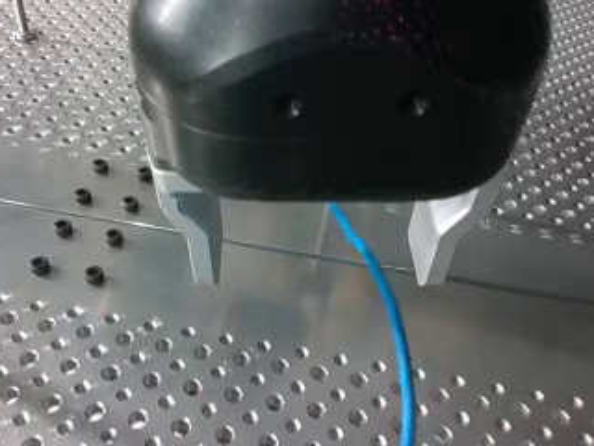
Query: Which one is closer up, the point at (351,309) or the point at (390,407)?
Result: point at (390,407)
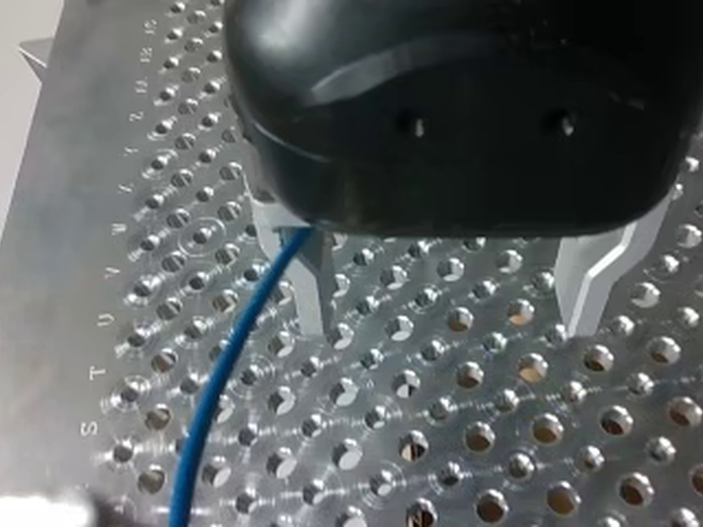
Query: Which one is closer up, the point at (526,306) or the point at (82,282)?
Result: point at (526,306)
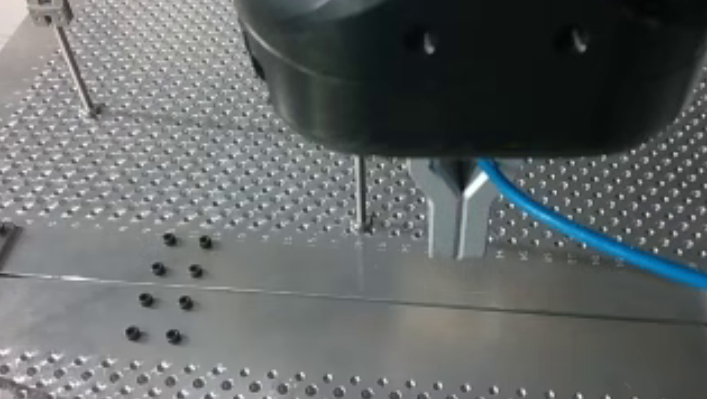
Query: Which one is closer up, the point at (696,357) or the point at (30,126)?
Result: point at (696,357)
